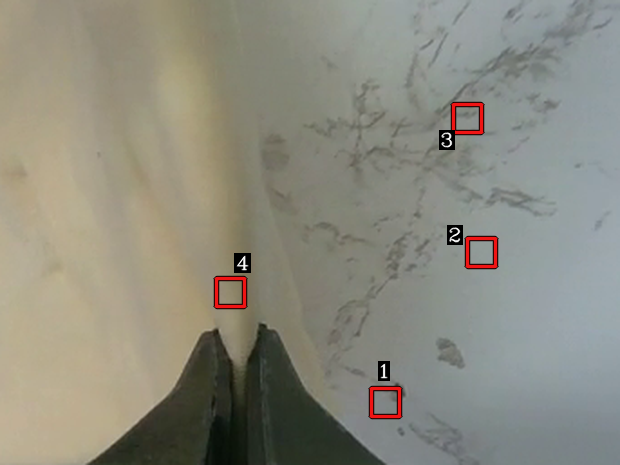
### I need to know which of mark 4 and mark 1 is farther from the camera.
mark 1

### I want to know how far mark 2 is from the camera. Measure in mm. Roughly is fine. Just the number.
223

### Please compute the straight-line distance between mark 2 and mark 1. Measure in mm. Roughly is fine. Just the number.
65

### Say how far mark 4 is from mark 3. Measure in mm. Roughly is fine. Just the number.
102

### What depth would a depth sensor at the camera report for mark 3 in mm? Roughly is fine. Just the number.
219

